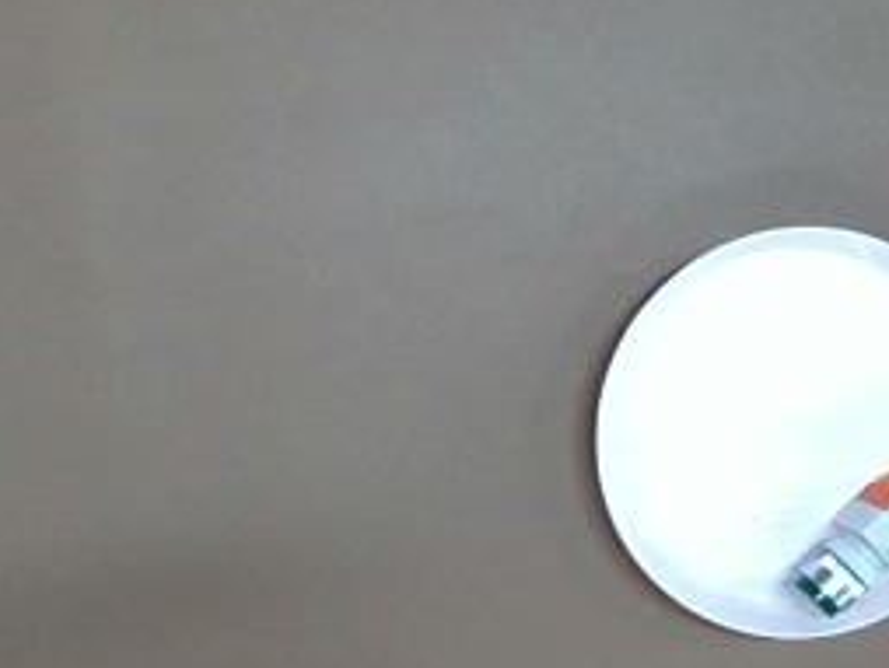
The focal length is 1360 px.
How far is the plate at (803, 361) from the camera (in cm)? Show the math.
Physical size ≈ 18.4 cm
Edge pixels: (801, 229), (801, 638)
Size in the image = 638 - 229 = 409 px
Depth = focal length * physical size / size in the image = 1360 * 18.4 / 409 = 61.2 cm
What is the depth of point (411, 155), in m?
0.606
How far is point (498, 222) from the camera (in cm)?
61.0
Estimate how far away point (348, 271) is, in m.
0.612
